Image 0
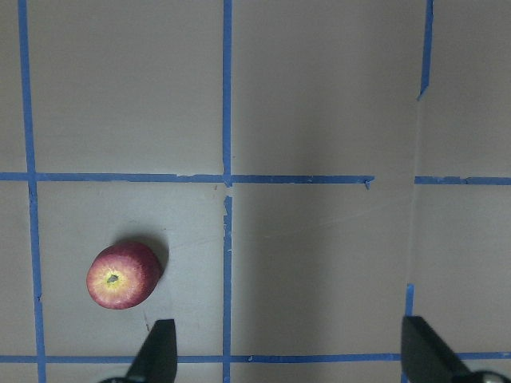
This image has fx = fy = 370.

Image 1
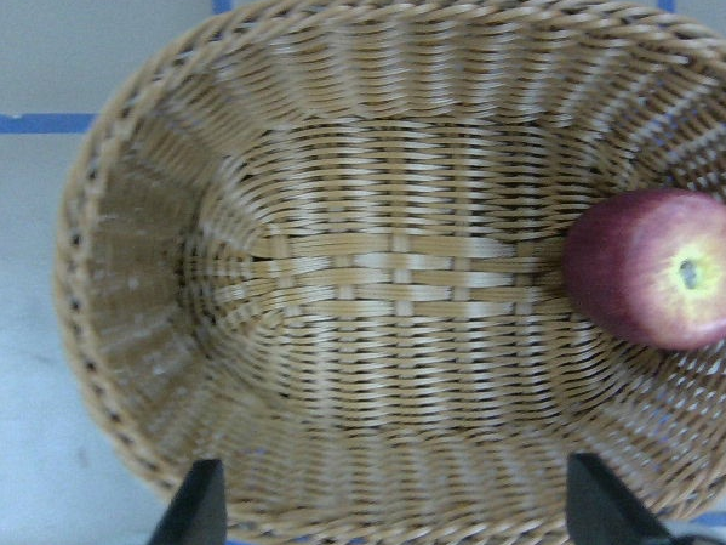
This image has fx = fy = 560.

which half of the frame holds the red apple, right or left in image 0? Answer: left
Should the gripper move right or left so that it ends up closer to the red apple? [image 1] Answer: right
